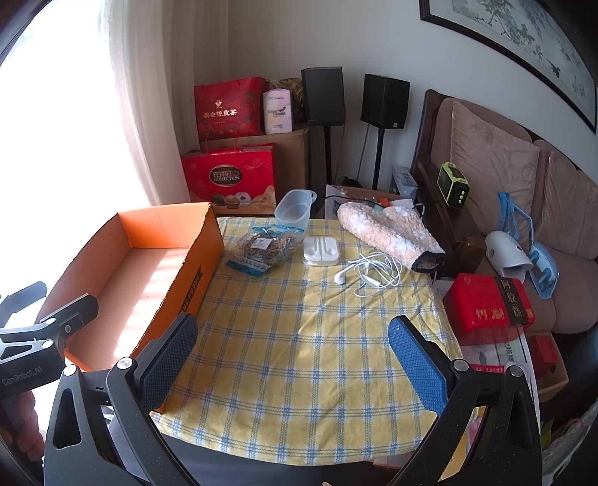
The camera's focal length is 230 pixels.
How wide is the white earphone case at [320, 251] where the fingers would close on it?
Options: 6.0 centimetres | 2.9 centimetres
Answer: 6.0 centimetres
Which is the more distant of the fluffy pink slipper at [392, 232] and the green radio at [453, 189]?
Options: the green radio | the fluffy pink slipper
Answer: the green radio
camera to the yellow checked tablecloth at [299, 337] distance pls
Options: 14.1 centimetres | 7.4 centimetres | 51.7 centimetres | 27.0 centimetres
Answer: 27.0 centimetres
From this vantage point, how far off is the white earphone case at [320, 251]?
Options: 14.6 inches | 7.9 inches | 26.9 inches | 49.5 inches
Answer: 14.6 inches
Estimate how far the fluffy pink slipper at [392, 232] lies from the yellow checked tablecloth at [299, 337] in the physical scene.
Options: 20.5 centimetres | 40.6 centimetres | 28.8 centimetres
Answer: 20.5 centimetres
